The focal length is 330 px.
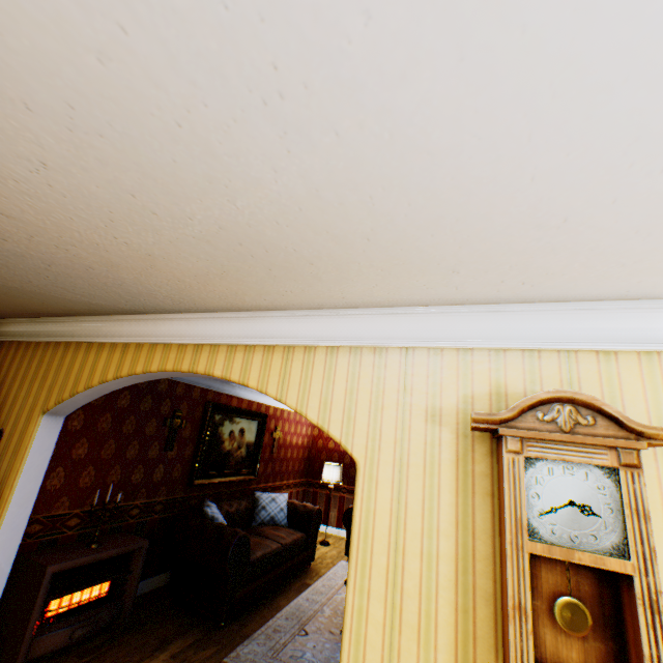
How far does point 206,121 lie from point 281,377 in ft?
5.24

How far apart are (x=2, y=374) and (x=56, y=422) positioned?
3.14 feet

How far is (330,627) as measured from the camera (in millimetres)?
4422

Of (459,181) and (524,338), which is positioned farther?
(524,338)

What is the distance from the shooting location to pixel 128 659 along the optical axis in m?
3.44

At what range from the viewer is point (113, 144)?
104 cm

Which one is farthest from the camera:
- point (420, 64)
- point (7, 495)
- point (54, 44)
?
point (7, 495)

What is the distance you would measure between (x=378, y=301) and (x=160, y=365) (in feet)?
6.14

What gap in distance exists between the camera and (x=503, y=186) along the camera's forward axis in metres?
1.01

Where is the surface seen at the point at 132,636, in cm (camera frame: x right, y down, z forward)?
(-228, 349, 379)

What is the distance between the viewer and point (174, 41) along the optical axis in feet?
2.41

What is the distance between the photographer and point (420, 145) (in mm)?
909

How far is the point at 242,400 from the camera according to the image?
690cm

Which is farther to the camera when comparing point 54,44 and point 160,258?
point 160,258

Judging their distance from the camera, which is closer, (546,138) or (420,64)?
(420,64)

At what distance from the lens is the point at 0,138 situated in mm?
1074

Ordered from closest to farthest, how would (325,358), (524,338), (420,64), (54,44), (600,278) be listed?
(420,64) → (54,44) → (600,278) → (524,338) → (325,358)

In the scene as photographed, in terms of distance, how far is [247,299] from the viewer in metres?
2.16

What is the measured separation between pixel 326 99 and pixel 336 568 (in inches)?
304

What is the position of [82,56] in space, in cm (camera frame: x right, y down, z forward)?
(-59, -66, 79)

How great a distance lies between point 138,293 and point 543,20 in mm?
2440

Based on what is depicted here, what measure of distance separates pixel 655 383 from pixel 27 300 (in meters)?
4.29

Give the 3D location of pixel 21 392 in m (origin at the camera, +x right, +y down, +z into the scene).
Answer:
(-3.01, 0.59, 3.22)
